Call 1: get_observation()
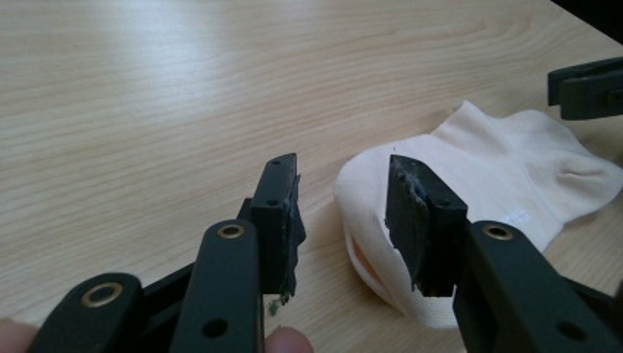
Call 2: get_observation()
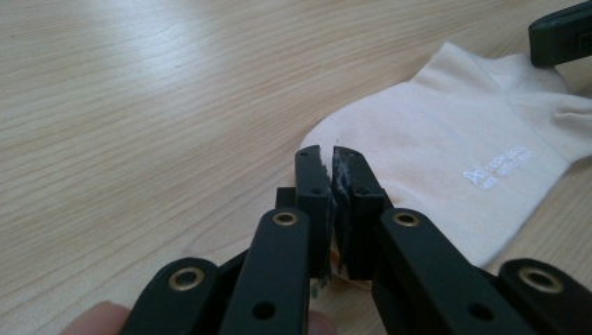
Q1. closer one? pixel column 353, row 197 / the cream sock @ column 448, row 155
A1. Pixel column 353, row 197

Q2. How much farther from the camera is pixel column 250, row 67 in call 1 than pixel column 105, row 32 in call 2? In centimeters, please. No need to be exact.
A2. 3 centimeters

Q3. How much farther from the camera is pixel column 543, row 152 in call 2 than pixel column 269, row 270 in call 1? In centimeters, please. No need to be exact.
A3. 6 centimeters

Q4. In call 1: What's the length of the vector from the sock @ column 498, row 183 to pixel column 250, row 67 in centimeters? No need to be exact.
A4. Roughly 16 centimeters

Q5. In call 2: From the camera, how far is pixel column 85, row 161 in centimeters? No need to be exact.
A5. Roughly 12 centimeters

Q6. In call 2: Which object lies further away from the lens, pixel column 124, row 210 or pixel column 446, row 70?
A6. Pixel column 446, row 70

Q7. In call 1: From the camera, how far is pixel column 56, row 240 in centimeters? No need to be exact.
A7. Roughly 11 centimeters

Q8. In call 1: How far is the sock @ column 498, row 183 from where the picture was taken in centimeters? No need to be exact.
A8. Roughly 17 centimeters

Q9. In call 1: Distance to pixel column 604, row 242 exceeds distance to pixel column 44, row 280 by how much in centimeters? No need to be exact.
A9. Roughly 7 centimeters

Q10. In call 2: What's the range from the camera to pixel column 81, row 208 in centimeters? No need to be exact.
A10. Roughly 11 centimeters

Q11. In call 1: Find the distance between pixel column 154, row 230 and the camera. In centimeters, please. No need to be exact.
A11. Roughly 12 centimeters

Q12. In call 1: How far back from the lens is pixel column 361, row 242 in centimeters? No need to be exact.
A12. Roughly 11 centimeters

